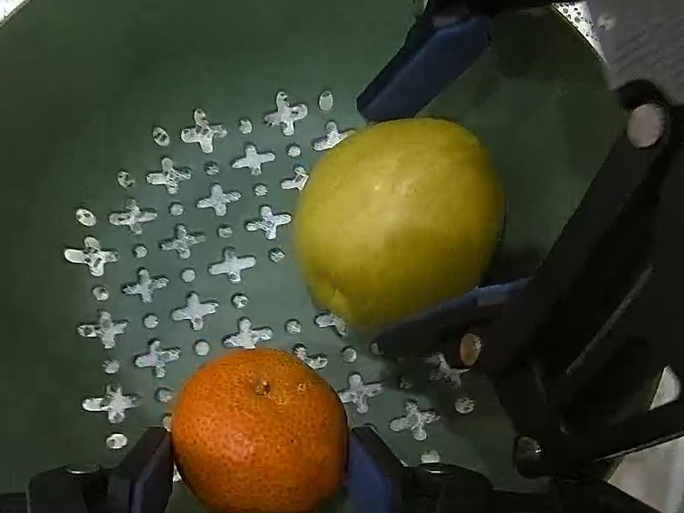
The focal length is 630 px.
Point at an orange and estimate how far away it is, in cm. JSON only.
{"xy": [255, 428], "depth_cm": 13.4}
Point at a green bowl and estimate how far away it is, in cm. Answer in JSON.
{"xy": [158, 80], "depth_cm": 21.0}
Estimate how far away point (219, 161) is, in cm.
23.1
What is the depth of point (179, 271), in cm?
22.0
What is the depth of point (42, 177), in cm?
19.1
